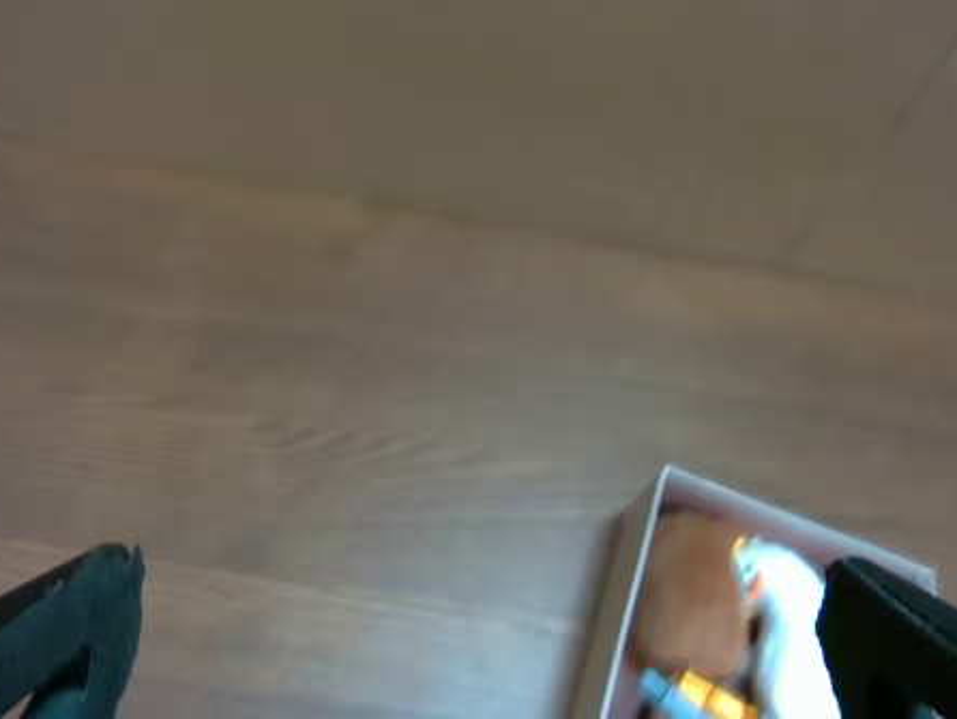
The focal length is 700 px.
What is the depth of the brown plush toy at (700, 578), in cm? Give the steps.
Actual span ≈ 9.8 cm
Edges: (685, 668), (711, 518)
Apparent span = √((711 − 685)² + (668 − 518)²) = 152 px
Depth = focal length × actual span ÷ apparent span = 700 × 9.8 ÷ 152 = 45.1 cm
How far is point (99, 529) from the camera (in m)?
0.488
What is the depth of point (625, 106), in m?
0.568
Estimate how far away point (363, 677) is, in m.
0.461
